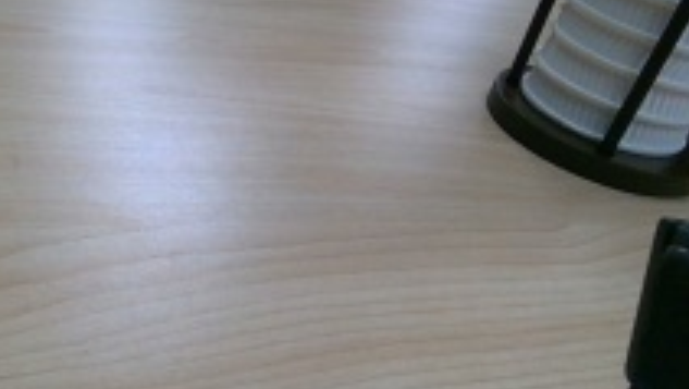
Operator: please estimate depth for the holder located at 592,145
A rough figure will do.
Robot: Around 34 centimetres.
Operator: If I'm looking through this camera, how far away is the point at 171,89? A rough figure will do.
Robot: Somewhere near 30 centimetres.
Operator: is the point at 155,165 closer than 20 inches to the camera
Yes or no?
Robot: Yes
